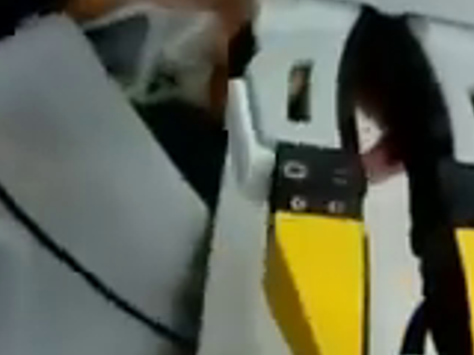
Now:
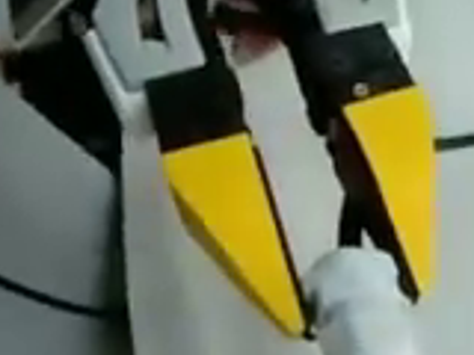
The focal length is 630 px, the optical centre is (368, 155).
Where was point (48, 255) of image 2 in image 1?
[132, 264]
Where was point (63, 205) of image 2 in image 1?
[155, 222]
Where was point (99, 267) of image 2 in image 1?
[178, 289]
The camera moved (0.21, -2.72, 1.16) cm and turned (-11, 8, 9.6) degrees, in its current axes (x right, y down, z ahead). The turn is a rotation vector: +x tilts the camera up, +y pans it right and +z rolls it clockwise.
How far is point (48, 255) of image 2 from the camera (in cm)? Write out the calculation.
Match in image 1: (132, 264)
Lens distortion: too large to triangulate
Depth ≈ 28.2 cm
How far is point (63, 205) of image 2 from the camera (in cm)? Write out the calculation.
Match in image 1: (155, 222)
Lens distortion: too large to triangulate
Depth ≈ 31.6 cm
